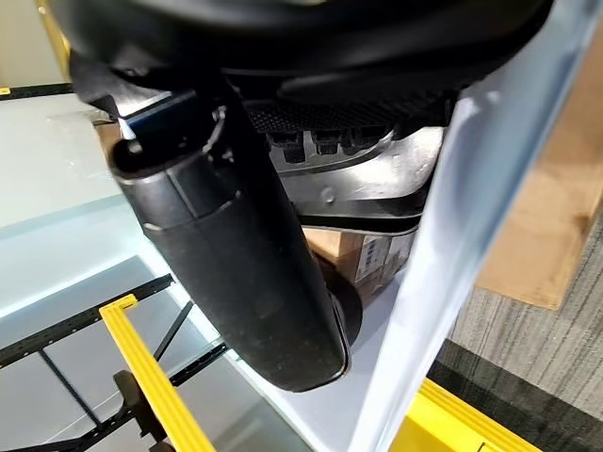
I'm trying to tell which is farther from the camera, the point at (497, 92) or the point at (485, 396). Return JSON. -> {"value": "point at (485, 396)"}
Range to the point at (544, 386) in millimeters? Return JSON. -> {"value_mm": 578}
Estimate the distance from the camera to the point at (533, 387). [millimeters] Return JSON. -> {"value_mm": 594}
How far away from the viewer does the point at (477, 301) sit in millimeters? Return JSON. -> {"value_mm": 613}
Depth estimate for the point at (469, 247), please. [millimeters] Return JSON. -> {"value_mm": 122}
From where this photo was taken, how far away is the point at (590, 427) in millimeters? Return JSON. -> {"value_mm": 539}
how far is it the point at (469, 247) to the point at (533, 387)
[millimeters] Return JSON. -> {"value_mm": 708}
